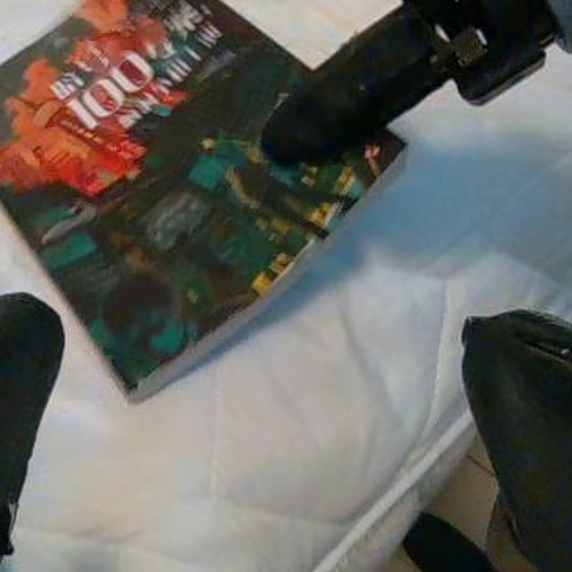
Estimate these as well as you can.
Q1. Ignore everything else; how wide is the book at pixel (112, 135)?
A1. 16.7 cm

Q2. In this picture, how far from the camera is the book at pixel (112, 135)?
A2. 33.0 cm

